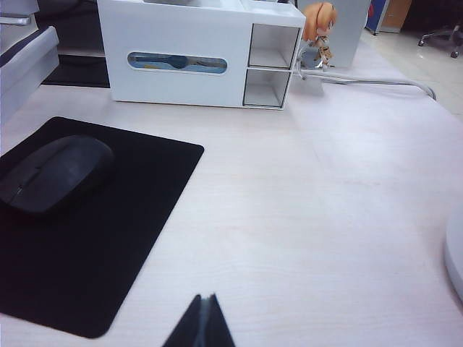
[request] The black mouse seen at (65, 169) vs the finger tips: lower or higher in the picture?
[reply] In the picture, the black mouse seen at (65, 169) appears higher than the finger tips.
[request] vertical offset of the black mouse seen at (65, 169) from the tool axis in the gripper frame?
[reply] Move the gripper 5.8 centimetres down.
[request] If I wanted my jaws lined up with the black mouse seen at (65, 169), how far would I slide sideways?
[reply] 13.5 centimetres to the left.
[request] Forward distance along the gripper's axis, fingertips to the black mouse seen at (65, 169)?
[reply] Roughly 16.8 centimetres ahead of the tips.
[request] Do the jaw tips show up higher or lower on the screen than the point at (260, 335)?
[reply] The jaw tips are higher in the picture.
